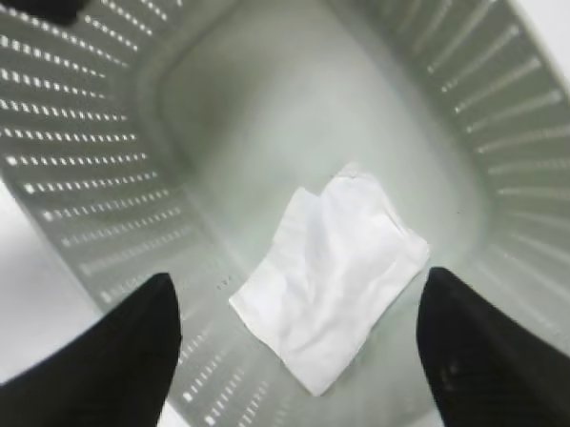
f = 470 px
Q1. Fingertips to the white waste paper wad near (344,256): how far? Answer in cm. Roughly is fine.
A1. 16

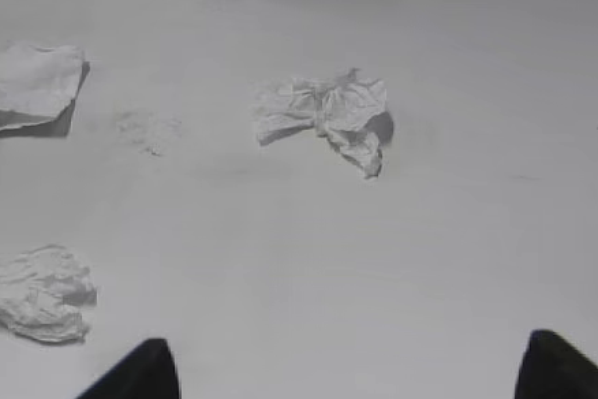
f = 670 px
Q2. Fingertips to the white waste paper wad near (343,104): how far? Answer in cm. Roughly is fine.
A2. 38

